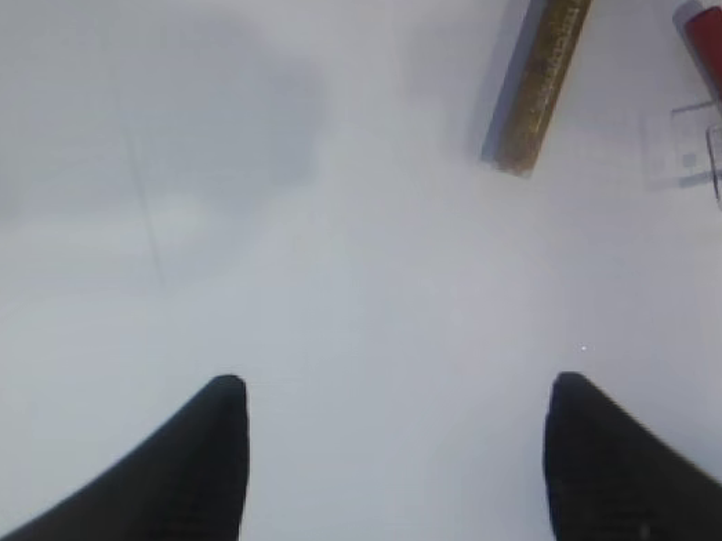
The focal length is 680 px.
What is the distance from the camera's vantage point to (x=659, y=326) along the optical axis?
0.254 m

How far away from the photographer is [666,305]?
0.829 feet

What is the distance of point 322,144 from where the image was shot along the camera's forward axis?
8.93 inches

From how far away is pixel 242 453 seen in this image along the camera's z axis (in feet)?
0.383

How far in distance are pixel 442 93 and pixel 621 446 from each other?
6.26 inches

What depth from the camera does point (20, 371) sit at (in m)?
0.235

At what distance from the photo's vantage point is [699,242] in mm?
248

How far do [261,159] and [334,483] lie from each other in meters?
0.122

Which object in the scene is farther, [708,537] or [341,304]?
[341,304]

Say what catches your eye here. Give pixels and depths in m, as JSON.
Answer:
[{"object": "gold glue", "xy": [551, 50], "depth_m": 0.215}]

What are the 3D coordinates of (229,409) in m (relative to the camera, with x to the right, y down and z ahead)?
(-0.020, 0.021, 0.108)

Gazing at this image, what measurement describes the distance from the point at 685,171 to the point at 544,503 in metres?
0.136

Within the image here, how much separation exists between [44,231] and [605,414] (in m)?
0.189

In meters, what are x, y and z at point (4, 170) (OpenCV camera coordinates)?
(-0.112, -0.032, 0.220)

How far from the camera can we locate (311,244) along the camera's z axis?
0.234 m

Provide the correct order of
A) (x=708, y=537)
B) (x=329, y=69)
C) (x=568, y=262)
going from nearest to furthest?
1. (x=708, y=537)
2. (x=329, y=69)
3. (x=568, y=262)

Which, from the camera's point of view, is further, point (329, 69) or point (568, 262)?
point (568, 262)

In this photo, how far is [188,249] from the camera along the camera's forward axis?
23.1cm
